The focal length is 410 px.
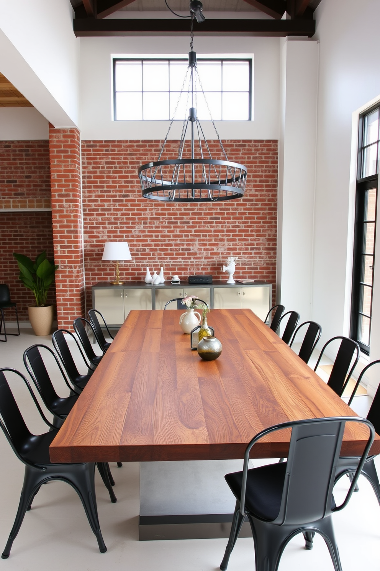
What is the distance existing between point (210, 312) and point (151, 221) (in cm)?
244

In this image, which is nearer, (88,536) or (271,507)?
(271,507)

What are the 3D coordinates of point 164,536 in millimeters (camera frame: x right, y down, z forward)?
(-125, 1211, 1974)

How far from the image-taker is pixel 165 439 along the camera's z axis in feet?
4.90

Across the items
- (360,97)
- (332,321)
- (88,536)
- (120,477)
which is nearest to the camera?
(88,536)

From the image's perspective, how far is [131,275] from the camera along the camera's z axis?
6184 mm

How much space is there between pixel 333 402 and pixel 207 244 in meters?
4.46

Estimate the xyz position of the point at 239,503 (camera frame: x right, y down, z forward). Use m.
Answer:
(0.19, 0.85, 1.59)

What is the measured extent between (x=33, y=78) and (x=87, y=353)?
260cm

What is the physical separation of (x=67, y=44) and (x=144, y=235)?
261 cm

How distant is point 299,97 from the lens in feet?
18.1

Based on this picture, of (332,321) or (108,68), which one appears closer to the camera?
(332,321)

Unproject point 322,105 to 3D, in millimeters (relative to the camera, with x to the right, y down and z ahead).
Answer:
(1717, -2321, 5285)

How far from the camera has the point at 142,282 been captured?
6027 mm

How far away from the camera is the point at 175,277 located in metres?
5.93

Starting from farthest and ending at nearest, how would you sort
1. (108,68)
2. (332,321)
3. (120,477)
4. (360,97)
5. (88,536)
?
1. (108,68)
2. (332,321)
3. (360,97)
4. (120,477)
5. (88,536)

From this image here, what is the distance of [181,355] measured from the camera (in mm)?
2602

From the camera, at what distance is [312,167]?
560cm

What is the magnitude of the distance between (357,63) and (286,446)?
4120mm

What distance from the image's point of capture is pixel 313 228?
18.6 feet

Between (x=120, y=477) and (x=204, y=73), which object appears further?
(x=204, y=73)

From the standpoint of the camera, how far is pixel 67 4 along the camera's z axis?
5090 millimetres

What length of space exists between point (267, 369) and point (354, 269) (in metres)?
2.60
